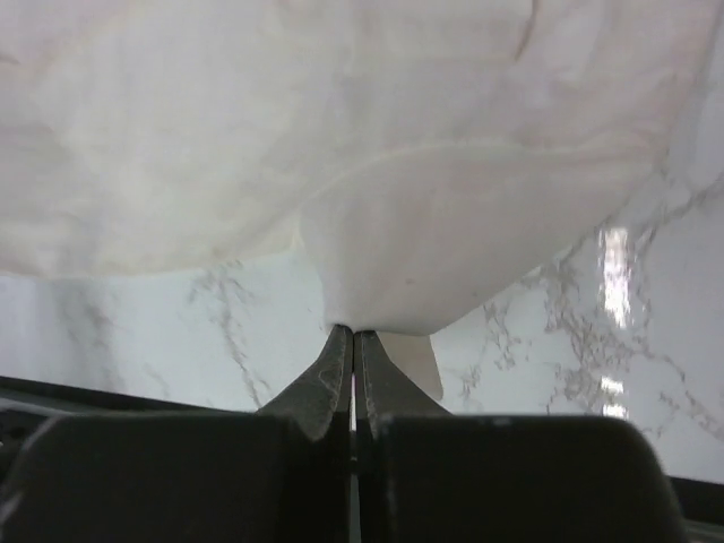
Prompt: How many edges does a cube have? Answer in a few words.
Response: Twelve edges

Prompt: how far is it the cream cloth at <375, 170> to point <92, 225>
Response: roughly 11 inches

Prompt: Along the optical axis, what's the offset from point <553, 333> to point <278, 229>?
Response: roughly 3 inches

Prompt: Depth to point <643, 123>, please.
Response: roughly 9 inches

Prompt: what is distance of the cream cloth at <375, 170> to the camera
Response: roughly 11 inches

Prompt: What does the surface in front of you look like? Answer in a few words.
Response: Glossy white marble with grey veins

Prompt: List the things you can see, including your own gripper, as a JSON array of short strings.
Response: ["pale cloth", "marble-patterned surface", "black gripper fingers"]

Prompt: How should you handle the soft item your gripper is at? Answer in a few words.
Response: Pinch an edge firmly and lift slowly

